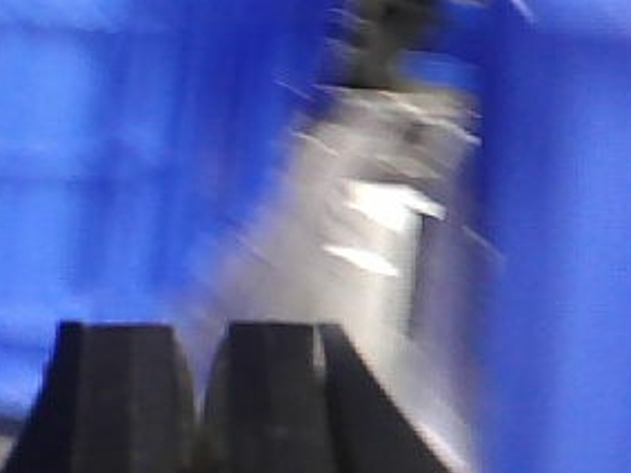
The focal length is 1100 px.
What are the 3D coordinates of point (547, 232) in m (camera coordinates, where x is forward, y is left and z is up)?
(0.274, -0.055, 0.002)

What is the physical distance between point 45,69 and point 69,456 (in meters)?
0.255

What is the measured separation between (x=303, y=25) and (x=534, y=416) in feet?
1.455

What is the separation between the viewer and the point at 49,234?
345mm

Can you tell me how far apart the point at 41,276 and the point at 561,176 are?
16.8 cm

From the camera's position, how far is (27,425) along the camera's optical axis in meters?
0.096

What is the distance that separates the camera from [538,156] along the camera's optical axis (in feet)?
0.880

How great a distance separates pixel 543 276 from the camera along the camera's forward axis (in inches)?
10.94

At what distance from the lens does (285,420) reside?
99 mm

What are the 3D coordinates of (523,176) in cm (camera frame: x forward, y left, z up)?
(28.0, -5.1, 1.5)

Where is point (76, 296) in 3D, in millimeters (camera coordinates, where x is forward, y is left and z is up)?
(355, 77, -20)

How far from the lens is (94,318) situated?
1.206 feet

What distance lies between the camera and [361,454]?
93 mm

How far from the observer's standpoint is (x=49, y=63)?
329 millimetres

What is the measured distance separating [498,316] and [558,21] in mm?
86

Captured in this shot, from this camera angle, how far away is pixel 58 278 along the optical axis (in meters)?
0.351
